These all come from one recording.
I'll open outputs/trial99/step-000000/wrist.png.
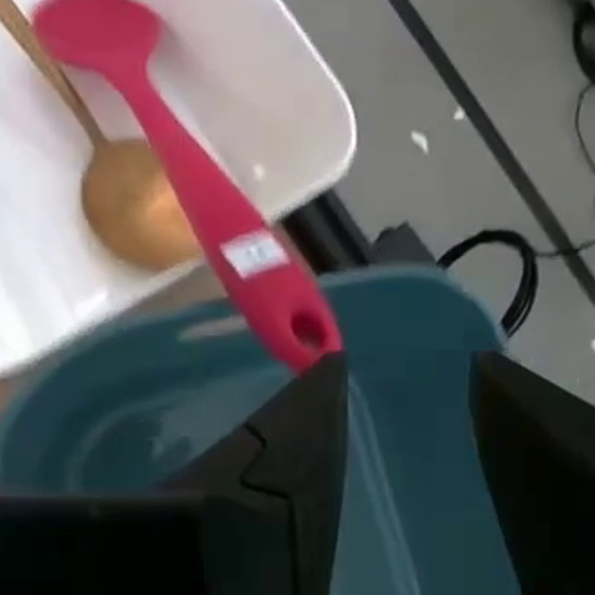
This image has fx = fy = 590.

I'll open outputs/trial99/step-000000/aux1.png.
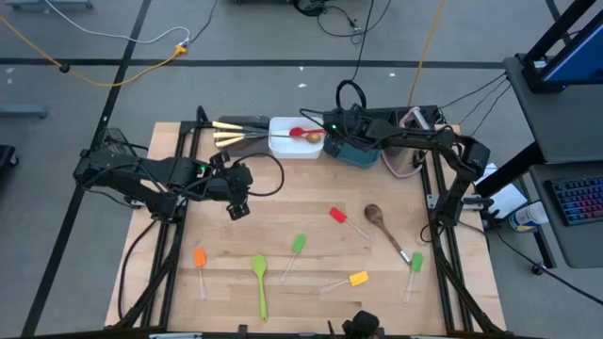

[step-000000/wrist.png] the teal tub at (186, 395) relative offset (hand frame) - 7 cm left, 5 cm down, 8 cm forward
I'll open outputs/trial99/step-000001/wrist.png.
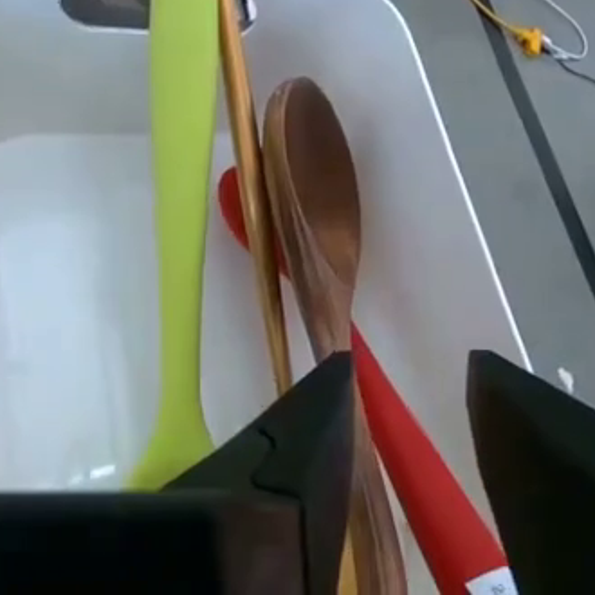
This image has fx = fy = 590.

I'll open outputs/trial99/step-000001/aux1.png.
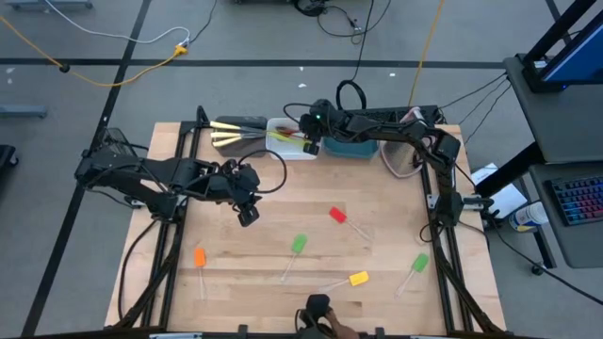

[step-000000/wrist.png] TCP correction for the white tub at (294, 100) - 3 cm left, 4 cm up
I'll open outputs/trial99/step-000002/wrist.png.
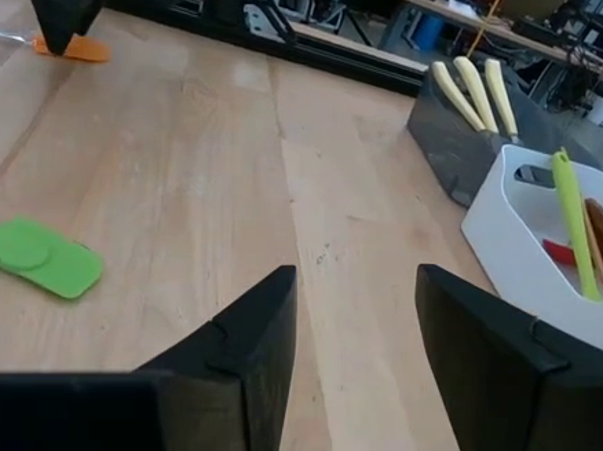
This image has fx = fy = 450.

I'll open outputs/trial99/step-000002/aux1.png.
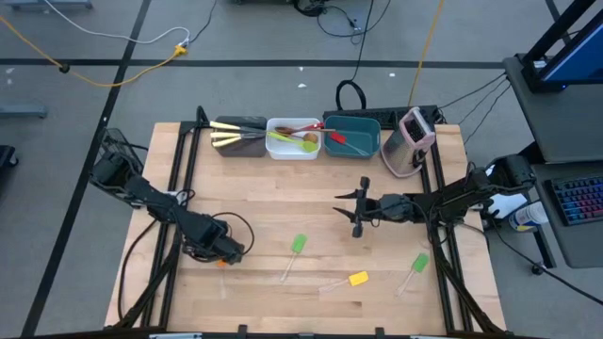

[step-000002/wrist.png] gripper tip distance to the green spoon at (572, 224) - 32 cm
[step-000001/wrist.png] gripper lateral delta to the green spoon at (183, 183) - 5 cm left
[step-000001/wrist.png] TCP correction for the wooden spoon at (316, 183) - 2 cm left, 2 cm up
